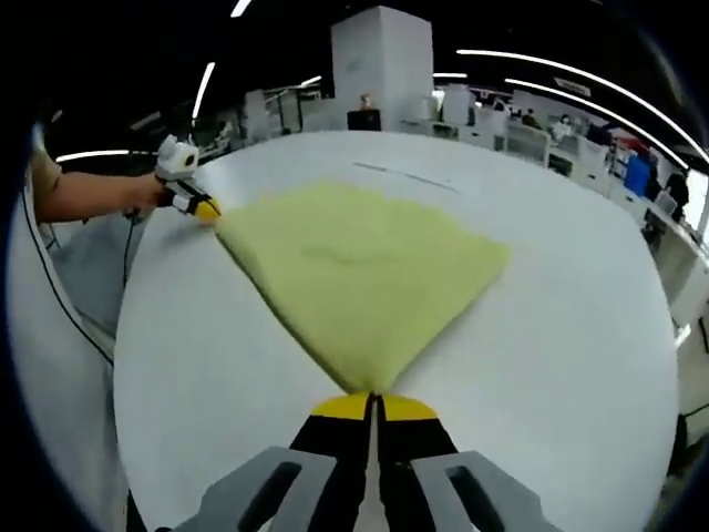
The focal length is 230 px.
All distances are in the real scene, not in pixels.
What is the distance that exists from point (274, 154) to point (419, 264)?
3.028 ft

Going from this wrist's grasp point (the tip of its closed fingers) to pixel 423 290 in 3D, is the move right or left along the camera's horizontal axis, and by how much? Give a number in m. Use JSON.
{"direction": "right", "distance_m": 0.033}

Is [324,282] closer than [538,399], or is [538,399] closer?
[538,399]

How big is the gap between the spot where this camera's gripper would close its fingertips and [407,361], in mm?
17

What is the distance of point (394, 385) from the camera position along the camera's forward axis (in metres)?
0.129

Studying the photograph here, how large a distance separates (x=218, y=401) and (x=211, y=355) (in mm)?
43

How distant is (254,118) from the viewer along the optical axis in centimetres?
377.4

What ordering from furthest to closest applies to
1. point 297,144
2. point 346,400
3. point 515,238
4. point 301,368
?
point 297,144
point 515,238
point 301,368
point 346,400

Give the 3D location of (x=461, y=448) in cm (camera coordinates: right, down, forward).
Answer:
(5.2, 9.0, 9.6)

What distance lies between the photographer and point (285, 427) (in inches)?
4.46

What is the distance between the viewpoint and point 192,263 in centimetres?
25.7

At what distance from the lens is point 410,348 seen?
0.455 feet

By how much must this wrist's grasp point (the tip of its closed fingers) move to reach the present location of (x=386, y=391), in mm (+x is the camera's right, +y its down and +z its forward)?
(1, 6, -6)

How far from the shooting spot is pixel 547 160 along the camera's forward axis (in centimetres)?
133.3

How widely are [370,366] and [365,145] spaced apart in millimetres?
818

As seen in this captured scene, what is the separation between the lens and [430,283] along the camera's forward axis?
0.181 m

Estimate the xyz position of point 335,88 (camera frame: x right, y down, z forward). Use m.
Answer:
(-0.417, -2.741, 2.456)

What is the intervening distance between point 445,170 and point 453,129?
211.2 cm

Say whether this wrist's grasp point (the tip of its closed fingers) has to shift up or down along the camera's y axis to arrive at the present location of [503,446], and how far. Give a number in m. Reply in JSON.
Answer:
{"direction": "down", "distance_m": 0.037}

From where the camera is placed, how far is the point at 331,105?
2.671 metres

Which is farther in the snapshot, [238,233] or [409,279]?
[238,233]

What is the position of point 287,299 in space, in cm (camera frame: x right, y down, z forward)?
(-6.2, 1.4, 18.2)

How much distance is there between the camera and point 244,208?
34.1 cm

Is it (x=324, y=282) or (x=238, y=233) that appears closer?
(x=324, y=282)

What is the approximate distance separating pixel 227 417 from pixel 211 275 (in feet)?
0.573

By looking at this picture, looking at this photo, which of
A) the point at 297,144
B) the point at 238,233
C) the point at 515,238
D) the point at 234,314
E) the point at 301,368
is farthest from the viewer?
the point at 297,144

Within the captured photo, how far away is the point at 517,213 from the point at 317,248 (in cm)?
30.3
